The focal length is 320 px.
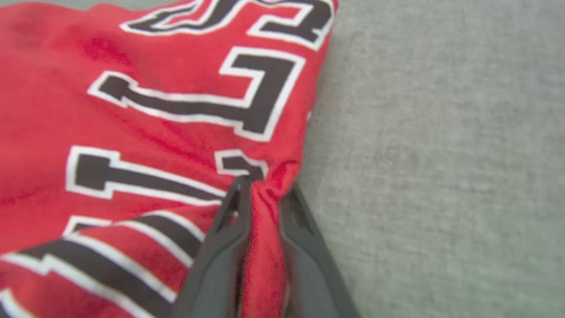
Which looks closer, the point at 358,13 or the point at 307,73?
the point at 307,73

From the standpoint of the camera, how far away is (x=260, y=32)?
0.302ft

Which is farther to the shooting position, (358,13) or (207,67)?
(358,13)

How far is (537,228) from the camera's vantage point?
0.249 feet

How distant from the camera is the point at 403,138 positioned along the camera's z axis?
94 mm

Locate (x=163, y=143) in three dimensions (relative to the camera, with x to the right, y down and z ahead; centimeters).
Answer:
(-3.6, -0.5, 9.4)

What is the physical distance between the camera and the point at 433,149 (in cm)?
9.0

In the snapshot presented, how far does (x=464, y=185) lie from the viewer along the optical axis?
8.4 cm

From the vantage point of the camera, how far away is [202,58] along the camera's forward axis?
0.294ft

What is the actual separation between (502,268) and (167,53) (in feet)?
0.335

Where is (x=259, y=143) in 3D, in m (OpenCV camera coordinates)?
(-0.007, -0.004, 0.087)

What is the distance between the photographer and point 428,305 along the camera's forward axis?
0.070 metres

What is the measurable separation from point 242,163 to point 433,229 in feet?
0.171

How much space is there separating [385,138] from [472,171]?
0.079 feet

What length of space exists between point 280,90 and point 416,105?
4.3 cm

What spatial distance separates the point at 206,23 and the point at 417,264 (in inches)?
3.44

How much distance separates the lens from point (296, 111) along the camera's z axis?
8.8 cm

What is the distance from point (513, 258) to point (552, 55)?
0.235 feet

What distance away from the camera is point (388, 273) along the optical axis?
7.5 centimetres

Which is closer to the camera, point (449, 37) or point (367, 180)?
point (367, 180)

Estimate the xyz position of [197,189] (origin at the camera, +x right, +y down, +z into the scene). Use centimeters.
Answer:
(-2.4, 0.9, 9.0)
